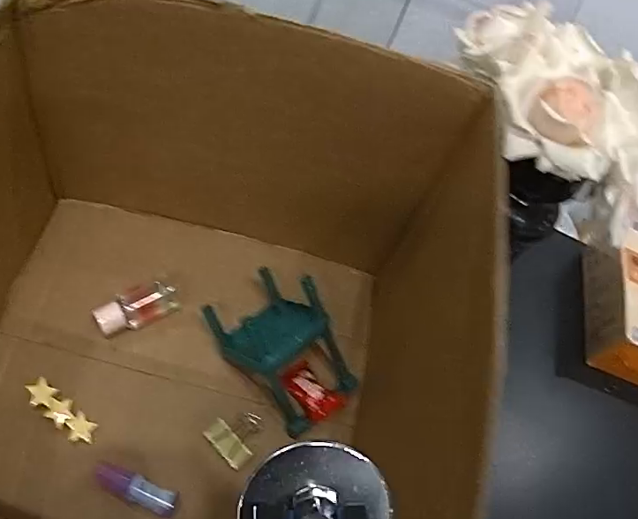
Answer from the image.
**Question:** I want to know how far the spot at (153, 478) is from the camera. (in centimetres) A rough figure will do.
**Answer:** around 32 centimetres

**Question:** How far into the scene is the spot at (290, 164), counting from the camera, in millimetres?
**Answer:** around 353 millimetres

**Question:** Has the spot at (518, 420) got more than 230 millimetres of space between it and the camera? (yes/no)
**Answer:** yes

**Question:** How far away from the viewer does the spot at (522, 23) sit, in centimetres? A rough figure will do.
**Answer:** around 33 centimetres

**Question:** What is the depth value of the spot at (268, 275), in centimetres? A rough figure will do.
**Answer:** around 39 centimetres

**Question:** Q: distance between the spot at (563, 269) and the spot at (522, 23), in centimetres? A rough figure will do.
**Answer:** around 27 centimetres

